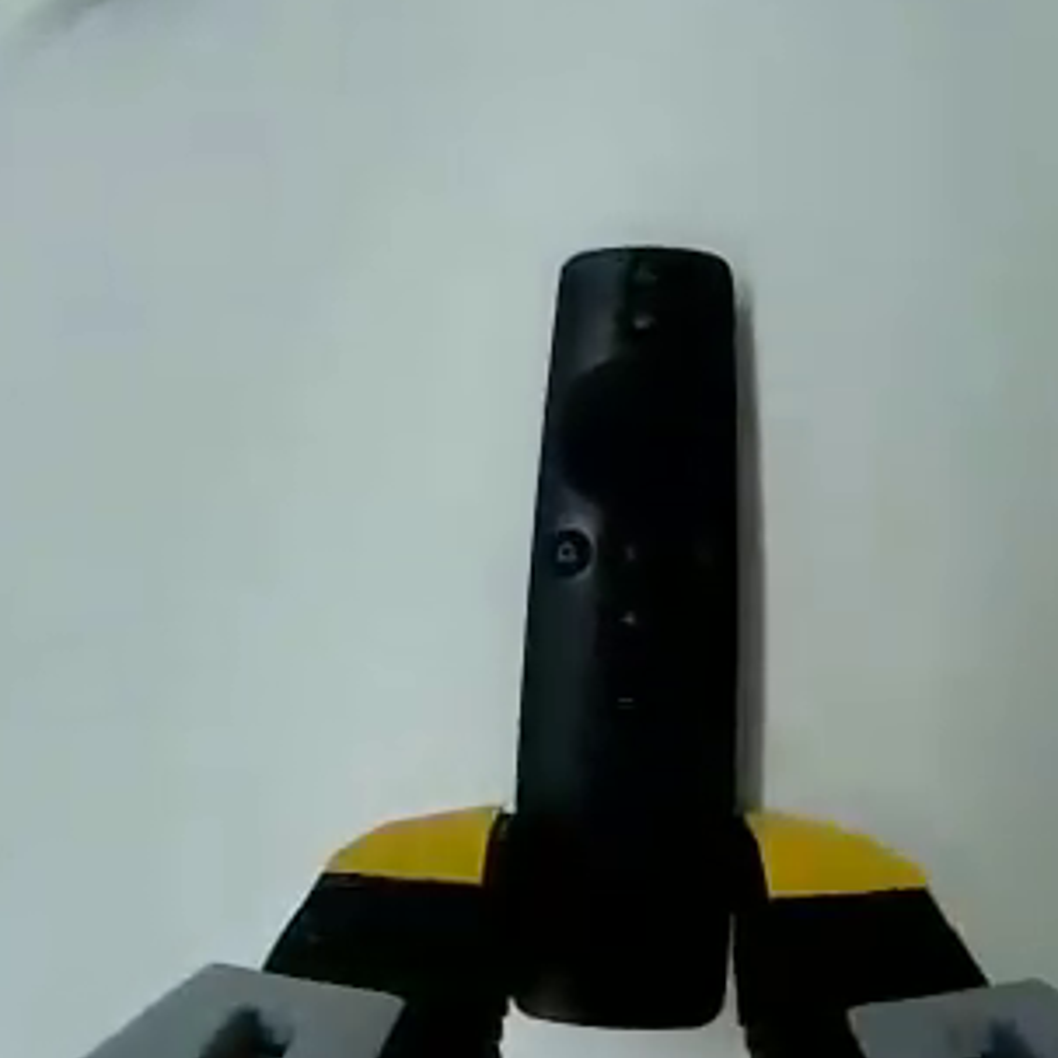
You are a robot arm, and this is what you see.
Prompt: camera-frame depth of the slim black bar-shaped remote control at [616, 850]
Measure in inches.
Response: 4.1 in.

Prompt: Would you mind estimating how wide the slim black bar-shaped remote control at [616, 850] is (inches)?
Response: 1.4 in.

